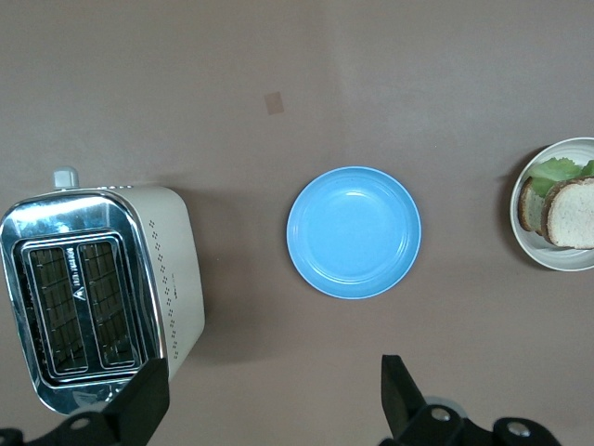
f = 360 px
Q: Is there more horizontal room between the toaster and the left edge of the photo than between it and the right edge?
[A] yes [B] no
A: [B] no
Q: Rotate the picture 90 degrees anticlockwise: which edge, bottom or top, is the toaster now closer to?
[A] bottom [B] top
A: [A] bottom
